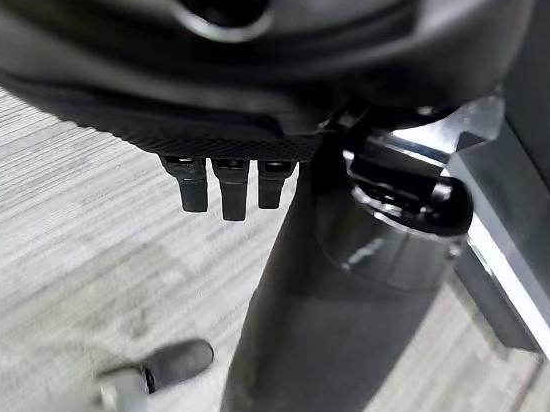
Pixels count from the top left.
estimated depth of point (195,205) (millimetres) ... 168
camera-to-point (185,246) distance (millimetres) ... 631
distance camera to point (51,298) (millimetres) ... 536
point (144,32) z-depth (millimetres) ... 47
